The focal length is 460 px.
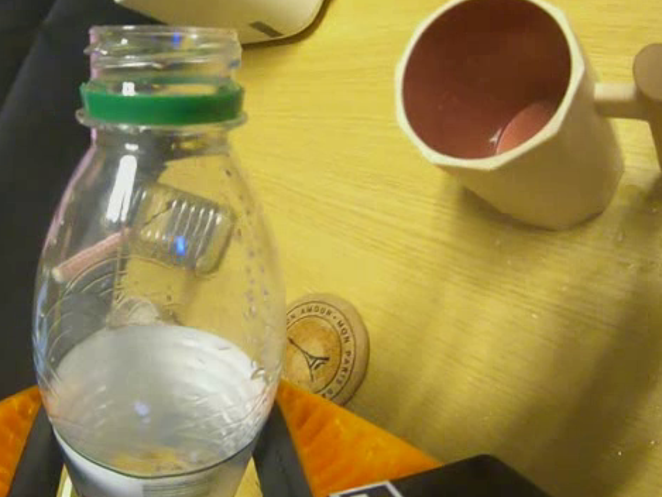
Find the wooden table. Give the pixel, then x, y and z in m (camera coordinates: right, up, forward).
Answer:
[518, 308], at (0.098, -0.036, 0.221)

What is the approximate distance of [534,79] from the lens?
202mm

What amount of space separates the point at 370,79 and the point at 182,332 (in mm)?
311

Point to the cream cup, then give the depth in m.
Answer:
[511, 109], 0.225 m

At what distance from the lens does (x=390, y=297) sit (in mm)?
280

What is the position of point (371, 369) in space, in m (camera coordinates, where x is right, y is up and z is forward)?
(0.029, -0.082, 0.272)

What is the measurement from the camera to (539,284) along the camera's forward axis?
8.52 inches

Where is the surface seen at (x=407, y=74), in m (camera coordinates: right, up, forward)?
(0.034, 0.074, 0.167)

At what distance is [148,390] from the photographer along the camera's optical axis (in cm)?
9.0

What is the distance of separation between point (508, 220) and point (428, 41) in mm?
117

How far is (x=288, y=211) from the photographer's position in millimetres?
376

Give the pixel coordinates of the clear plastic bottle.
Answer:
(155, 291)

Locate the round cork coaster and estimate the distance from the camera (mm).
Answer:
(326,349), 292 mm

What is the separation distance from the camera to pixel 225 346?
0.10m

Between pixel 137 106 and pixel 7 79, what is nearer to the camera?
pixel 137 106

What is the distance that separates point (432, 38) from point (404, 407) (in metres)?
0.21

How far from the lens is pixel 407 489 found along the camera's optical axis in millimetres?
85

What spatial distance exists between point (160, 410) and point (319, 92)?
35.5 cm

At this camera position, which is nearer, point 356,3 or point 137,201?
point 137,201

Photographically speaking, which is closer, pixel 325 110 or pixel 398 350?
pixel 398 350

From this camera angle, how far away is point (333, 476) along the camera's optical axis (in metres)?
0.10
